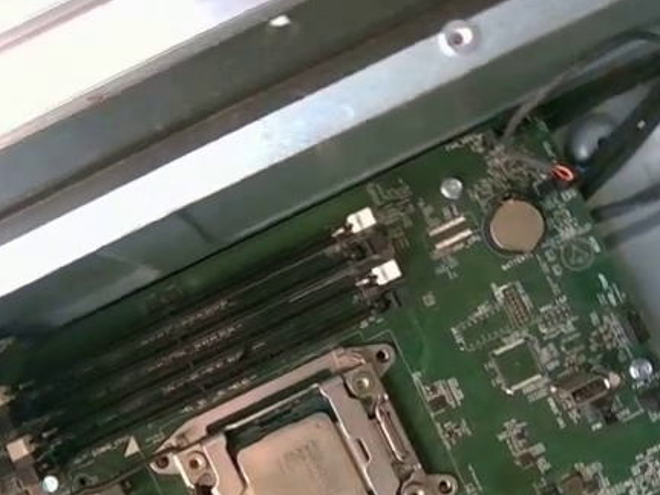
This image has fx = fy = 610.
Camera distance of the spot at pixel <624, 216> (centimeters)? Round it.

About 26 centimeters from the camera.

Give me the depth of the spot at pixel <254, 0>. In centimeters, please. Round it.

27 centimeters.

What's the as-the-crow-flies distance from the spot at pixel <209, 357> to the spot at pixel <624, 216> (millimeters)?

The distance is about 178 millimeters.

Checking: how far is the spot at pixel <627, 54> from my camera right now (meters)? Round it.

The depth is 0.25 meters.

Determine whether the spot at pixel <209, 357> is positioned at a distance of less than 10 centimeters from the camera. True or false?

False

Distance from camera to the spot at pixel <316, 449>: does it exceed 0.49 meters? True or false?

False

